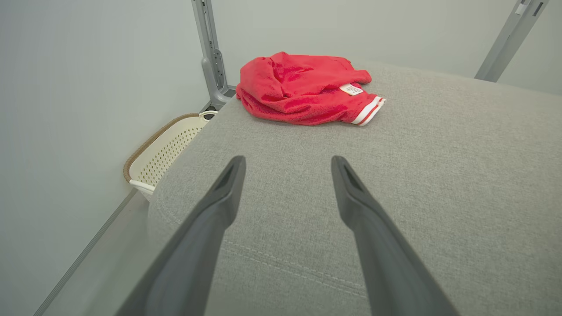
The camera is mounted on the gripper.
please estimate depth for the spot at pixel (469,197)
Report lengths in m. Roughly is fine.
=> Approximately 0.22 meters.
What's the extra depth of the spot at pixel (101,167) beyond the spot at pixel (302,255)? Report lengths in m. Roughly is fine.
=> I'd say 0.27 meters.
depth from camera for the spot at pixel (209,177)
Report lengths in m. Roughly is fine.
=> The spot at pixel (209,177) sits about 0.25 meters away.
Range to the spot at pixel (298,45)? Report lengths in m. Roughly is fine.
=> The depth is 0.80 meters.
